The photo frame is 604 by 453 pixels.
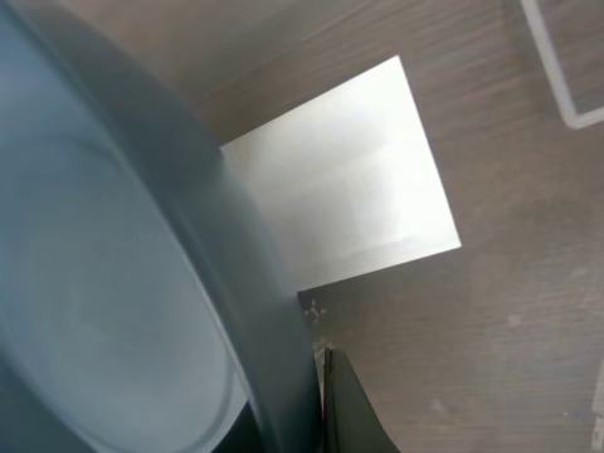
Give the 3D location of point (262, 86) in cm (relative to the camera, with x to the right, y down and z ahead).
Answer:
(-1.7, -6.2, 17.9)

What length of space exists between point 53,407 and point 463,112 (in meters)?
0.190

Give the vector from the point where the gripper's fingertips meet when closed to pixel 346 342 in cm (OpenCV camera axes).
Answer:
(1.8, 1.1, 6.4)

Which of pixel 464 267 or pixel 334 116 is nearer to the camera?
pixel 464 267

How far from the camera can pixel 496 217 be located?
0.135 meters

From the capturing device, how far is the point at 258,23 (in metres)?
0.180

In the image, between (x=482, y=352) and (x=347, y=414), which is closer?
(x=347, y=414)

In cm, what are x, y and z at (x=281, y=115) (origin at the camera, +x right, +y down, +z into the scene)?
(-0.9, -4.8, 17.4)

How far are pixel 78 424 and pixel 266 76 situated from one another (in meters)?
0.161

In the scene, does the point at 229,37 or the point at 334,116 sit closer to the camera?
the point at 334,116

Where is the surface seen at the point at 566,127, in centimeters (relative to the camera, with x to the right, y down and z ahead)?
(8.2, -3.1, 12.6)

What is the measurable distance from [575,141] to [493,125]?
0.079 ft

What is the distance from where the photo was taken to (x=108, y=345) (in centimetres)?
13.7

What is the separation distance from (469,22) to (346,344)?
12.4 centimetres

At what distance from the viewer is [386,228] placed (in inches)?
5.98

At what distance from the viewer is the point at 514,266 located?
132 mm

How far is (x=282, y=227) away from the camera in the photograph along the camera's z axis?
0.567 feet

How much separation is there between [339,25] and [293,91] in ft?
0.102

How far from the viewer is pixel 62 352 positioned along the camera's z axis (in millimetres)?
147

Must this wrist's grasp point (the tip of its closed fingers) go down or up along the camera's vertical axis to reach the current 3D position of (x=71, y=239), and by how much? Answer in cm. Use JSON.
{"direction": "up", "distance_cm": 3.0}

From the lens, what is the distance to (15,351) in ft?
0.511

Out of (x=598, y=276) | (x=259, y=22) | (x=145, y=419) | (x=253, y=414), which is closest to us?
(x=253, y=414)

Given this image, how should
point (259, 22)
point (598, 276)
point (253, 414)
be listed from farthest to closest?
1. point (259, 22)
2. point (598, 276)
3. point (253, 414)

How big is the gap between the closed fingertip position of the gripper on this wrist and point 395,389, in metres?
0.070

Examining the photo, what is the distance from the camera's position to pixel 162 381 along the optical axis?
0.433 feet

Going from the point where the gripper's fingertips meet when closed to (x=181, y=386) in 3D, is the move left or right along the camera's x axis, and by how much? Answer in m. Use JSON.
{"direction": "left", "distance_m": 0.037}

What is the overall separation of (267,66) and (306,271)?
0.297 feet
